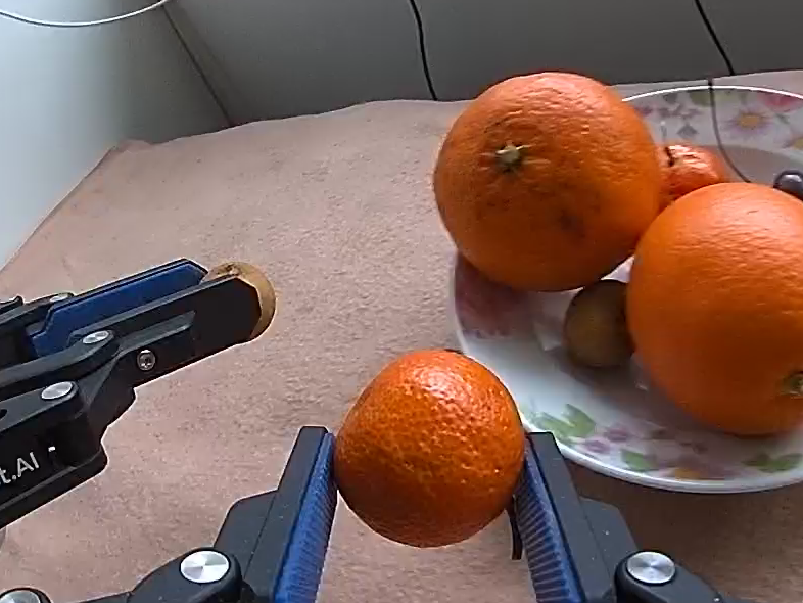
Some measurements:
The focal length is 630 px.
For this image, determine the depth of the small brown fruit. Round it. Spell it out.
Seven inches
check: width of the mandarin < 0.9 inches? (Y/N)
N
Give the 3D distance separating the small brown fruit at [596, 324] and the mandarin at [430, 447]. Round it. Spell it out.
Four inches
